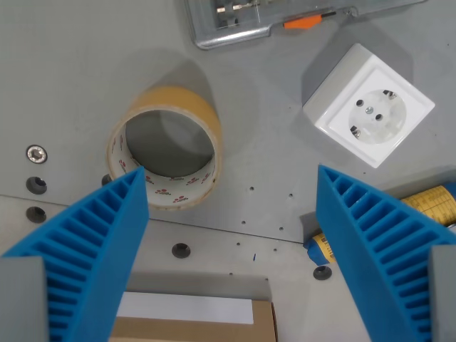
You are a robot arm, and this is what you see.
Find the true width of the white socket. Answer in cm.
7.5 cm

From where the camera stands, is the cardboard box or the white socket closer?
the white socket

